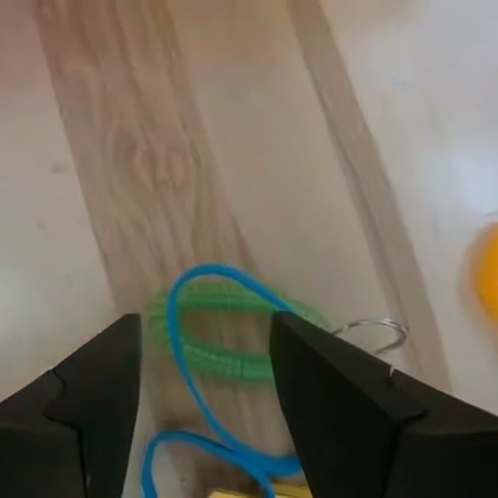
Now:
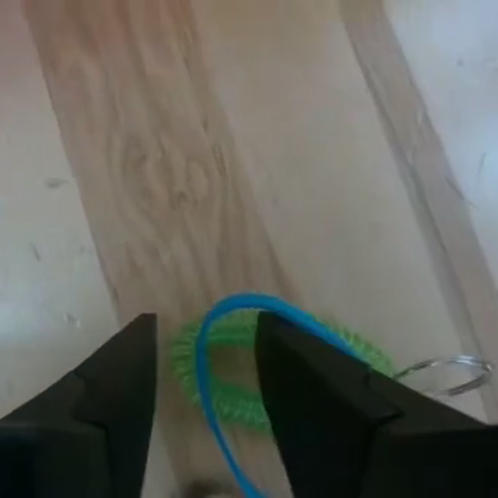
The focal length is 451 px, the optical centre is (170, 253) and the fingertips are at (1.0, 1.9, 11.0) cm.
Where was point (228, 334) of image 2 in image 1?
[198, 299]
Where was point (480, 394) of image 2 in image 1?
[402, 351]
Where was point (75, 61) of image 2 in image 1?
[78, 69]
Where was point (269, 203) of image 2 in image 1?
[236, 192]
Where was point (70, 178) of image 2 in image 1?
[71, 165]
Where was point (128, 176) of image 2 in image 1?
[119, 165]
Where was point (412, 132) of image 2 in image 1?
[353, 138]
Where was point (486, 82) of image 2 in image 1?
[416, 102]
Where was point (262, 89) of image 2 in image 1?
[232, 99]
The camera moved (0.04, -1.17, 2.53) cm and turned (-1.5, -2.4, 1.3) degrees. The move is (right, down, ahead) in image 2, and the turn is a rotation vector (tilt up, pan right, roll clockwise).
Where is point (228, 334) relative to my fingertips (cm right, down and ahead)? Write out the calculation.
Match in image 1: (198, 299)
Lens distortion: small
Without the rotation = (198, 299) rotated by (1.5, 2.4, -1.3) degrees = (218, 286)
Disparity in y = 286 - 334 = -48 px
Pixels from centre = 286 - 253 = 33 px
Depth = (focal length * move down - pixels from centre * move ahead) / disparity = (451 * (-1.17) - 33 * 2.53) / (-48) = (-527.67 - 83.49) / (-48) = -611.16 / (-48) = 12.7 cm
Right of the camera = (x - centre x) * depth / focal length = (228 - 170) * 12.7 / 451 = 1.6 cm
Down from the camera = (y - centre y) * depth / focal length = (334 - 253) * 12.7 / 451 = 2.3 cm
Offset = (right, down, depth) - fingertips = (1.6, 2.3, 12.7) - (1.0, 1.9, 11.0) = (0.6, 0.4, 1.7) cm
Between the fingers? no
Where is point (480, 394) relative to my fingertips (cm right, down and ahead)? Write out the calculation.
Match in image 1: (402, 351)
Lens distortion: small
Without the rotation = (402, 351) rotated by (1.5, 2.4, -1.3) degrees = (427, 335)
Disparity in y = 335 - 394 = -59 px
Pixels from centre = 335 - 253 = 82 px
Depth = (focal length * move down - pixels from centre * move ahead) / disparity = (451 * (-1.17) - 82 * 2.53) / (-59) = (-527.67 - 207.46) / (-59) = -735.13 / (-59) = 12.5 cm
Right of the camera = (x - centre x) * depth / focal length = (480 - 170) * 12.5 / 451 = 8.6 cm
Down from the camera = (y - centre y) * depth / focal length = (394 - 253) * 12.5 / 451 = 3.9 cm
Offset = (right, down, depth) - fingertips = (8.6, 3.9, 12.5) - (1.0, 1.9, 11.0) = (7.6, 2.0, 1.5) cm
Between the fingers? no
